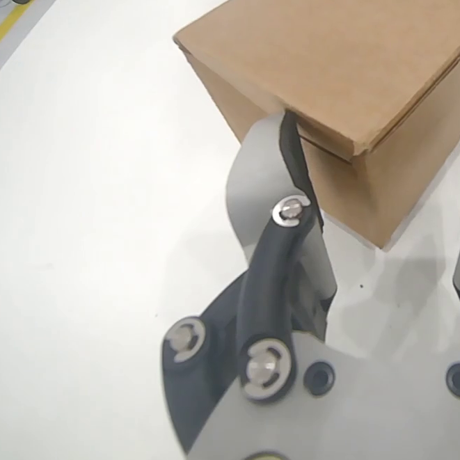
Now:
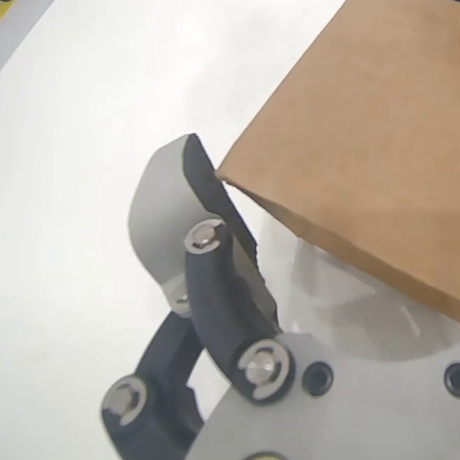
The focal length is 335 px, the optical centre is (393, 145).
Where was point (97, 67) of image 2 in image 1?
[103, 31]
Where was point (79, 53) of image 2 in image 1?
[88, 21]
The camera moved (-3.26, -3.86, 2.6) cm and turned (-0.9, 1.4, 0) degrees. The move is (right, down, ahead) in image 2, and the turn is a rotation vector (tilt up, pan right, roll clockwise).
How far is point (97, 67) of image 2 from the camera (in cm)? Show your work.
Match in image 1: (103, 31)
Lens distortion: too large to triangulate
Depth by eye ≈ 20.7 cm
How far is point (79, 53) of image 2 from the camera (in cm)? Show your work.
Match in image 1: (88, 21)
Lens distortion: too large to triangulate
Depth by eye ≈ 21.3 cm
